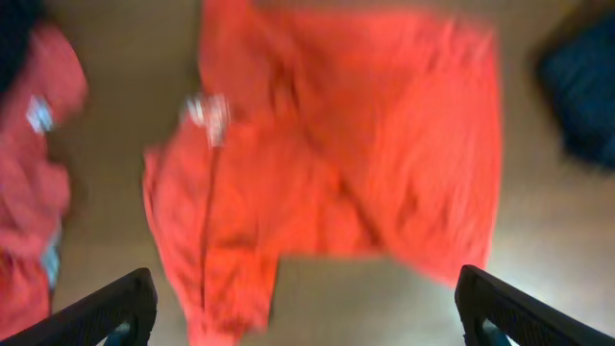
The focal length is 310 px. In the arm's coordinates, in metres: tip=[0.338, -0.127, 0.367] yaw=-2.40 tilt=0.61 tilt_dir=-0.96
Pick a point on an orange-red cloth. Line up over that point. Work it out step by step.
Orange-red cloth: at (351, 171)
Going straight down, the gripper lands at: (284, 233)
Error right in the picture ≈ 0.103 m
Error up in the picture ≈ 0.097 m
Picture right, in the arm's axes = (cos(yaw), sin(yaw)) = (cos(-2.40), sin(-2.40)) = (-0.737, -0.675)
Picture up, in the arm's axes = (-sin(yaw), cos(yaw)) = (0.675, -0.737)
Move = error right × picture right + error up × picture up = 0.103 × (-0.737, -0.675) + 0.097 × (0.675, -0.737) = (-0.010, -0.141) m
Target = tip + move = (0.338, -0.127) + (-0.010, -0.141) = (0.328, -0.268) m
Distance to move = √((-0.010)² + (-0.141)²) = 0.141 m
Lined up before moving (within 0.02 m)? 0.141 ≥ 0.02, so no
